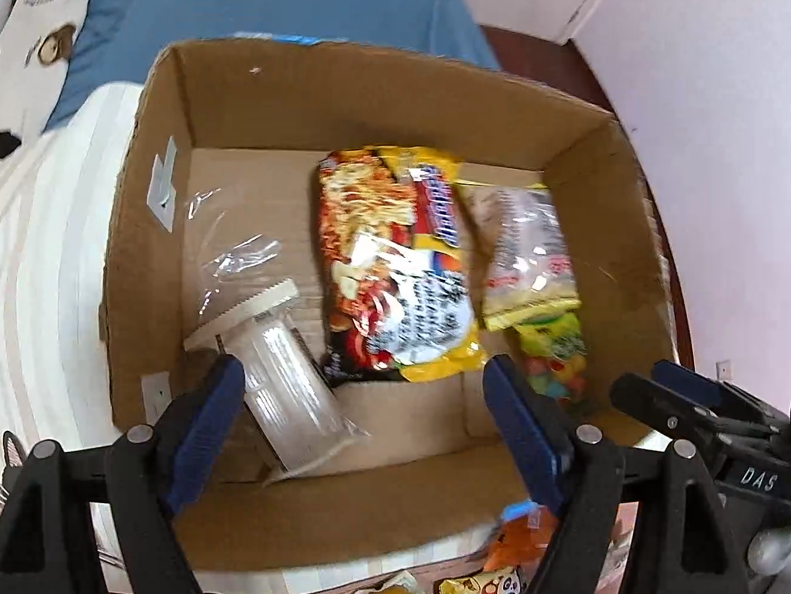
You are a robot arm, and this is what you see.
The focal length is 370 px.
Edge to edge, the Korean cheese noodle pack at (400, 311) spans 9 cm.
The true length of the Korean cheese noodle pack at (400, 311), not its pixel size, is 16 cm.
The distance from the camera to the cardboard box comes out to 22 cm.
